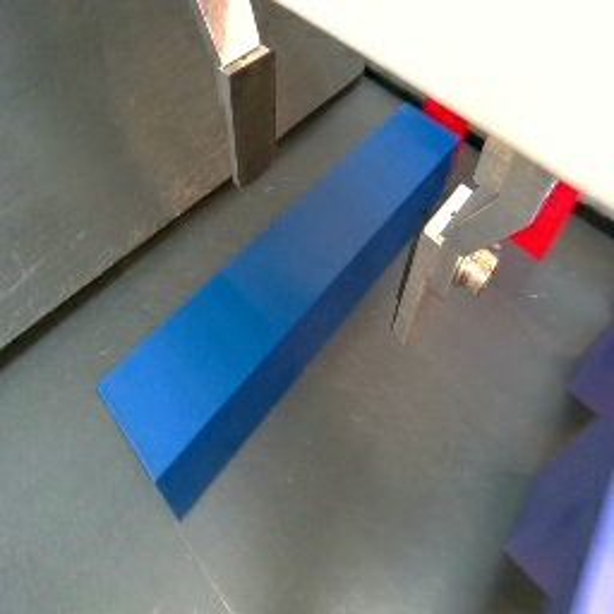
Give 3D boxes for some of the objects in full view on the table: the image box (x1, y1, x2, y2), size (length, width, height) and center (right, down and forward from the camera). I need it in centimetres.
- blue rectangular block: [98, 106, 456, 516]; [19.3, 3.9, 3.6]; [0.4, -1.1, 18.3] cm

